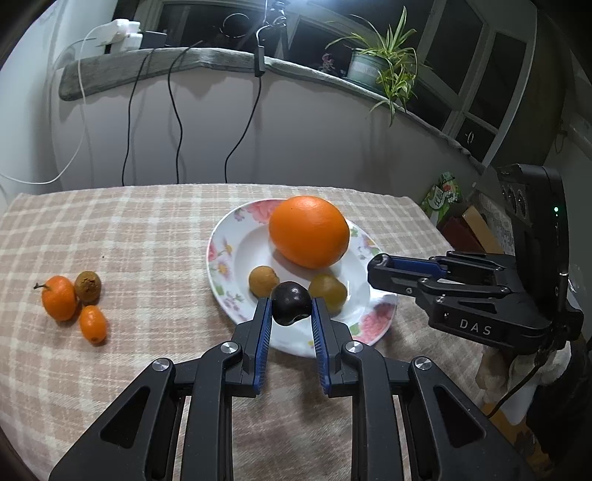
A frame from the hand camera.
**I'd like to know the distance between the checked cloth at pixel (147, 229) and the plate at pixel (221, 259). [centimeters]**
Roughly 10.5 centimeters in a straight line.

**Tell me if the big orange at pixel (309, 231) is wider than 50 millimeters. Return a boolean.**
true

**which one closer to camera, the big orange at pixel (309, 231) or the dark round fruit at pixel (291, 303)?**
Pretty sure it's the dark round fruit.

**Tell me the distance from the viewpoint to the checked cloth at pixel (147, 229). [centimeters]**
It's roughly 20.8 centimeters from the lens.

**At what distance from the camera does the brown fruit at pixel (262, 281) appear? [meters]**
Looks like 0.179 meters.

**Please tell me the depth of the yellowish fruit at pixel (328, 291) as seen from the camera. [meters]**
It's roughly 0.181 meters from the lens.

